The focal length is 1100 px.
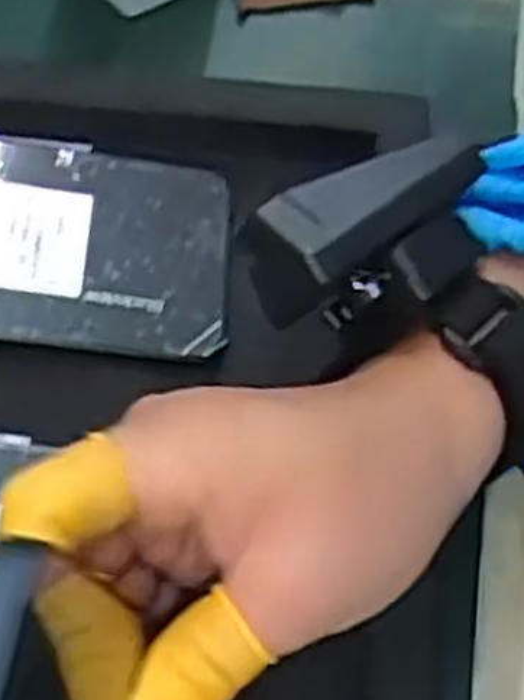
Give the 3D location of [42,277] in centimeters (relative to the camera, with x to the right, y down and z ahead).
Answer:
(-7.5, -2.5, 37.4)

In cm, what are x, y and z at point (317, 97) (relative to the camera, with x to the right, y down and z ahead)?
(2.1, -9.5, 41.2)

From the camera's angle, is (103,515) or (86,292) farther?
(86,292)

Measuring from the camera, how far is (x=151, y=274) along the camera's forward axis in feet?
1.260

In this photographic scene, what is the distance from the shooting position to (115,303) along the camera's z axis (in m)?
0.377

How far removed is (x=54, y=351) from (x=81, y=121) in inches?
3.80

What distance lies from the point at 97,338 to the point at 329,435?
13.1 cm

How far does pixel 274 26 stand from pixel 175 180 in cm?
10.7

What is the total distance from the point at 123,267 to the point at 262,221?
10.7 centimetres

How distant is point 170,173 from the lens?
0.404m

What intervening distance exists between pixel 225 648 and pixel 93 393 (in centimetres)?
13.5

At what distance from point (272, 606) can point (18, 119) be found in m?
0.235

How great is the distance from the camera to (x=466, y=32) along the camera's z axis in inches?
18.77

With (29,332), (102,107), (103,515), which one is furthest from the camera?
(102,107)

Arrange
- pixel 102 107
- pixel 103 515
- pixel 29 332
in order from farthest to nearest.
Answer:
pixel 102 107 > pixel 29 332 > pixel 103 515

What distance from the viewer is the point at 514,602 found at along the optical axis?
0.376 m

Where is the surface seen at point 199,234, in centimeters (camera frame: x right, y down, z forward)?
(-2.3, -4.2, 39.4)

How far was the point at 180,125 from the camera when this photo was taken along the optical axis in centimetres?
40.8

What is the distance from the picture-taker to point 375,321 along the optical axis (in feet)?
0.983

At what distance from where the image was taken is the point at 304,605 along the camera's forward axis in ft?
0.833

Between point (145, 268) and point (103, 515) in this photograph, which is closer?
point (103, 515)

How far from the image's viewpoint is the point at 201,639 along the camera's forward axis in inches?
10.03
